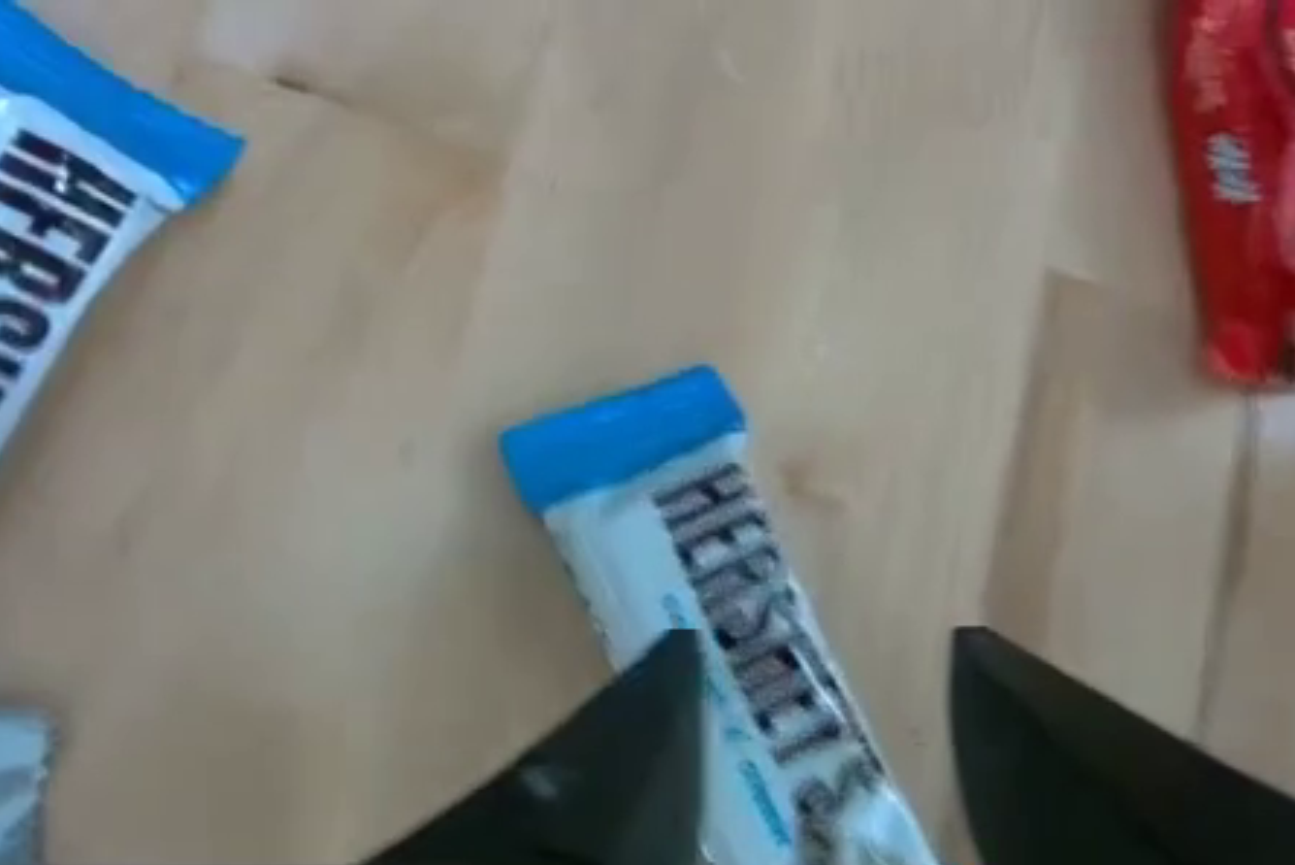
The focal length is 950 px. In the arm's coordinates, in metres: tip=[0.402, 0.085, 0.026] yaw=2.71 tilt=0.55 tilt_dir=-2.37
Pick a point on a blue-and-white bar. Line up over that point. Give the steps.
Blue-and-white bar: pixel (740, 685)
Going straight down, the gripper lands at: (799, 678)
Gap right in the picture ≈ -0.009 m
Gap up in the picture ≈ -0.001 m
Picture right, in the arm's axes = (cos(yaw), sin(yaw)) = (cos(2.71), sin(2.71)) = (-0.908, 0.418)
Picture up, in the arm's axes = (-sin(yaw), cos(yaw)) = (-0.418, -0.908)
Move = gap right · picture right + gap up · picture up = -0.009 · (-0.908, 0.418) + (-0.001) · (-0.418, -0.908) = (0.009, -0.003) m
New position = tip + move = (0.402, 0.085) + (0.009, -0.003) = (0.411, 0.082) m
Length of the move = √(0.009² + (-0.003)²) = 0.009 m
Lined up before moving (within 0.02 m)? 0.009 < 0.02, so yes
